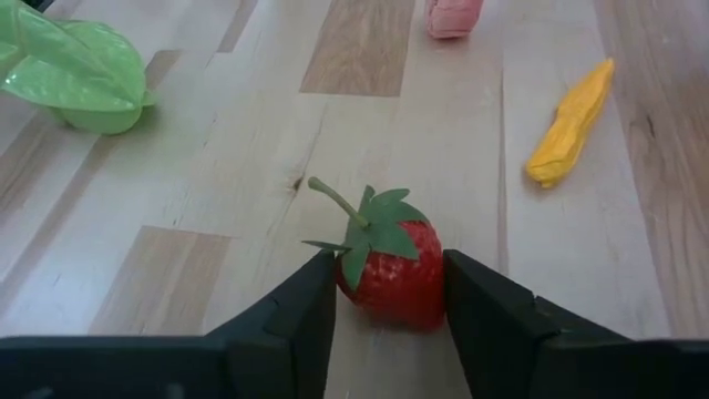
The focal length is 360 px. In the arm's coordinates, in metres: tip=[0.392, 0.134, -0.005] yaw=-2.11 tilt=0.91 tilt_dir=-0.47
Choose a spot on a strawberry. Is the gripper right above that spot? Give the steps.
Strawberry: at (390, 254)
Going straight down, the gripper lands at: (389, 264)
Error right in the image ≈ 0.000 m
Error up in the image ≈ -0.002 m
Image right, in the arm's axes = (cos(yaw), sin(yaw)) = (cos(-2.11), sin(-2.11)) = (-0.513, -0.858)
Image up, in the arm's axes = (-sin(yaw), cos(yaw)) = (0.858, -0.513)
Move = error right × image right + error up × image up = 0.000 × (-0.513, -0.858) + (-0.002) × (0.858, -0.513) = (-0.002, 0.001) m
Goal = tip + move = (0.392, 0.134) + (-0.002, 0.001) = (0.390, 0.135) m
Distance to move = √((-0.002)² + 0.001²) = 0.002 m
Lined up (within 0.02 m)? 0.002 < 0.02, so yes
